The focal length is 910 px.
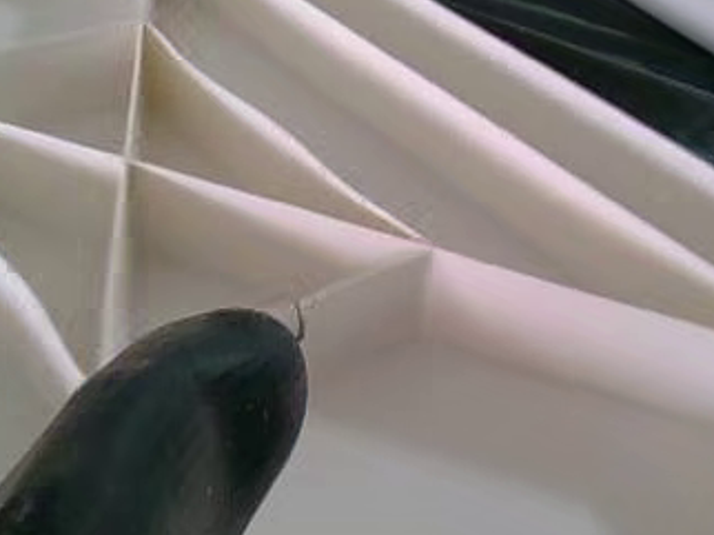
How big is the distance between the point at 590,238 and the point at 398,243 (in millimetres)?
67

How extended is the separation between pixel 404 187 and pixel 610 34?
0.25 m

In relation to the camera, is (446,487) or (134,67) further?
(134,67)

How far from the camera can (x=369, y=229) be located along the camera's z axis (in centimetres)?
28.4

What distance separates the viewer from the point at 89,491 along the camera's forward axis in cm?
6.4

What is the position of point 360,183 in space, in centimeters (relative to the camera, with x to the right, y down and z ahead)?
(0.2, -3.1, 33.6)

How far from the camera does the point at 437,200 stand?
0.33m

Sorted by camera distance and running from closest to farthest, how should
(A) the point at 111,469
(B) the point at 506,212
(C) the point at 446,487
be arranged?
(A) the point at 111,469 < (C) the point at 446,487 < (B) the point at 506,212

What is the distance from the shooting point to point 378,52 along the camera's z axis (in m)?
0.38

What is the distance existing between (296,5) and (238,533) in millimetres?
348

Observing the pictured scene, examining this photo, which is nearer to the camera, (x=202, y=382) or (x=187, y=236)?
(x=202, y=382)

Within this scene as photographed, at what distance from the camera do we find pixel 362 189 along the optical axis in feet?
1.09

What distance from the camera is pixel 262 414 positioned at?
3.52 inches

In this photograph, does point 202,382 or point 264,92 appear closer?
point 202,382

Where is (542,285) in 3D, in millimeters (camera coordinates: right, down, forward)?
(55, 5, 263)

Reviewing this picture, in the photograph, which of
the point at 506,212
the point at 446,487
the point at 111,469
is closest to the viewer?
the point at 111,469

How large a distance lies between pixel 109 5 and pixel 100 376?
1.250 ft

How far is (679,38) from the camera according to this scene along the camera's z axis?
521 millimetres

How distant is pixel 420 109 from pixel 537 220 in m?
0.07

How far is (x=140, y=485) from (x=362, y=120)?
311 millimetres

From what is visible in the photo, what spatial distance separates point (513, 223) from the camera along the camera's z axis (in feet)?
1.05

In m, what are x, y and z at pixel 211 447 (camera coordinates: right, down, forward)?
(-0.012, 0.016, 0.079)

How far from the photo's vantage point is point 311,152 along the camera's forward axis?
0.34 m
